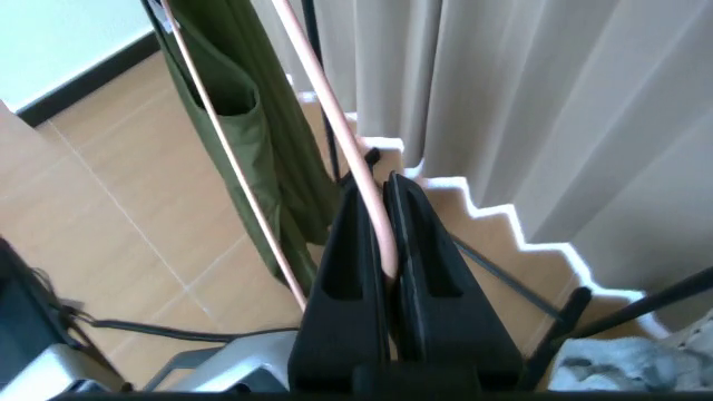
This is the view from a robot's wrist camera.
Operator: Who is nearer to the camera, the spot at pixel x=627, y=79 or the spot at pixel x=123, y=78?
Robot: The spot at pixel x=627, y=79.
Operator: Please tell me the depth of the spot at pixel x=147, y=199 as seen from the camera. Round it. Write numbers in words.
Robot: One hundred twenty-one centimetres.
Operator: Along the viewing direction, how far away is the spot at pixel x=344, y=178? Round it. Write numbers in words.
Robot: One hundred nineteen centimetres.
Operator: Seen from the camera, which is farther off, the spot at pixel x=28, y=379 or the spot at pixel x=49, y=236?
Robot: The spot at pixel x=49, y=236.
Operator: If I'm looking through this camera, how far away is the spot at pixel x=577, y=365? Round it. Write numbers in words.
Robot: Fifty-one centimetres.
